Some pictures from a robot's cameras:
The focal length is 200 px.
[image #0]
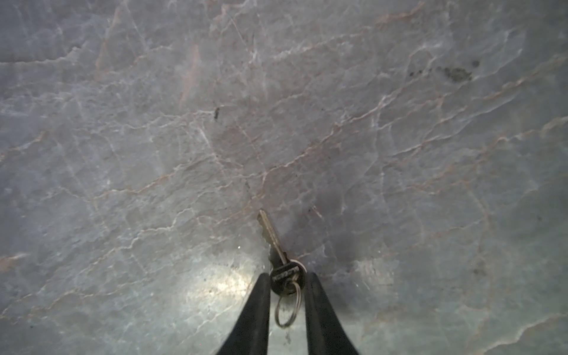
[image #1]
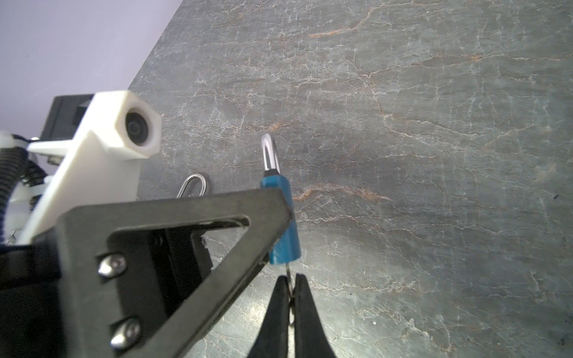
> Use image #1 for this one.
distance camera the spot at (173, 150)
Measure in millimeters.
366 millimetres.
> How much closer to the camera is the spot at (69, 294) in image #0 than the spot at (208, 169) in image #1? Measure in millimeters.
210 millimetres.
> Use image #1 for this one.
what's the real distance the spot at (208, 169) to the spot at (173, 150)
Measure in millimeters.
93 millimetres.
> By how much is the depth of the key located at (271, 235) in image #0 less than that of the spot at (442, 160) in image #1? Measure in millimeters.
127 millimetres.
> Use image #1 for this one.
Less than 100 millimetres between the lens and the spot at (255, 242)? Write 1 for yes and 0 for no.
1
